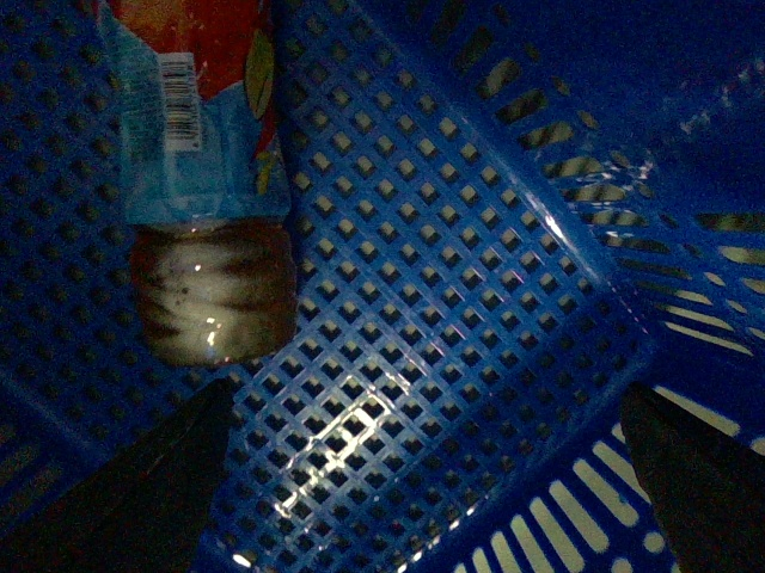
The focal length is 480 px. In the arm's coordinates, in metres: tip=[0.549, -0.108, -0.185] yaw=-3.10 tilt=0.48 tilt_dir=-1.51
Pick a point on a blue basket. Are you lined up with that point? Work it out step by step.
Blue basket: pixel (432, 429)
Going straight down, the gripper lands at: (400, 325)
Gap right in the image ≈ 0.019 m
Gap up in the image ≈ -0.057 m
Image right, in the arm's axes = (cos(yaw), sin(yaw)) = (cos(-3.10), sin(-3.10)) = (-0.999, -0.042)
Image up, in the arm's axes = (-sin(yaw), cos(yaw)) = (0.042, -0.999)
Move = gap right · image right + gap up · image up = 0.019 · (-0.999, -0.042) + (-0.057) · (0.042, -0.999) = (-0.021, 0.056) m
New position = tip + move = (0.549, -0.108) + (-0.021, 0.056) = (0.528, -0.052) m
Length of the move = √((-0.021)² + 0.056²) = 0.060 m
Lined up (within 0.02 m)? 0.060 ≥ 0.02, so no
